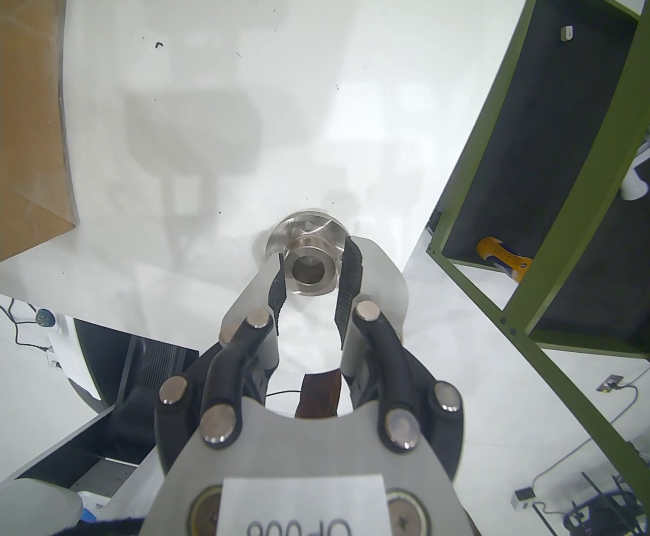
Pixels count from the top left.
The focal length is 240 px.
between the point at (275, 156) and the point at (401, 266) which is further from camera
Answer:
The point at (401, 266).
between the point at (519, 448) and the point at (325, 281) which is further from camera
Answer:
The point at (519, 448).
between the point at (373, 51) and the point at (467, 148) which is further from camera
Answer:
The point at (467, 148).
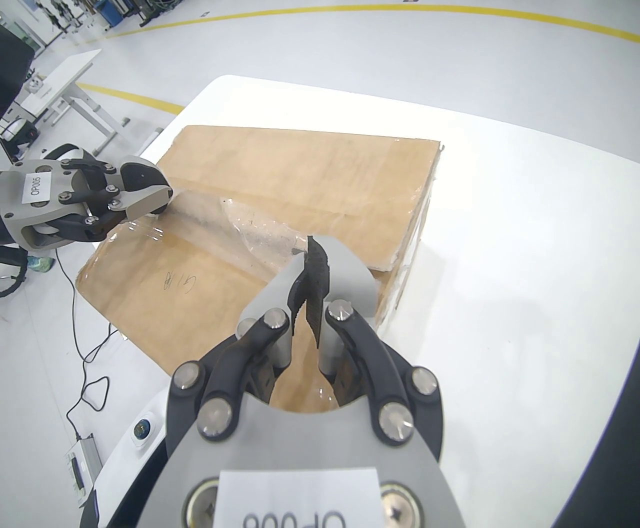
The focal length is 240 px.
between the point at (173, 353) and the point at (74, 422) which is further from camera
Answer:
The point at (74, 422).
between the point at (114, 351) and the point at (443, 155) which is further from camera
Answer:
The point at (114, 351).
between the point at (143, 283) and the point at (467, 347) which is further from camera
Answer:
The point at (467, 347).
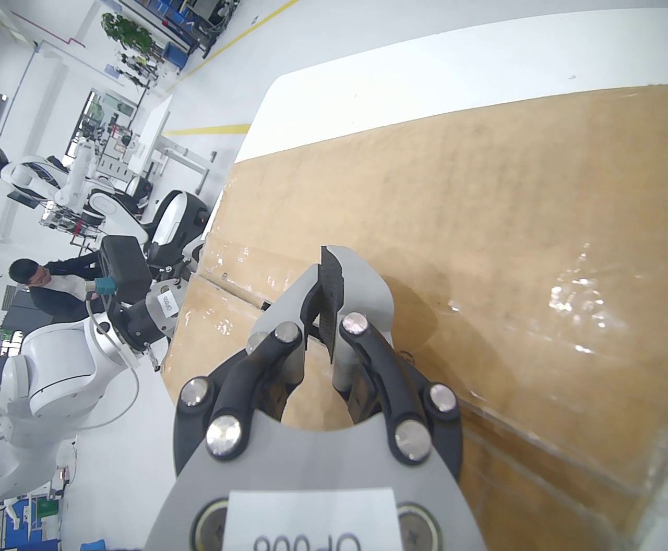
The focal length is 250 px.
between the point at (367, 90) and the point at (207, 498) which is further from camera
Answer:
The point at (367, 90).
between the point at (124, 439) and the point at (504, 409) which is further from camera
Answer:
The point at (124, 439).
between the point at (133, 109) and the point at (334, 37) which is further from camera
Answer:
The point at (133, 109).
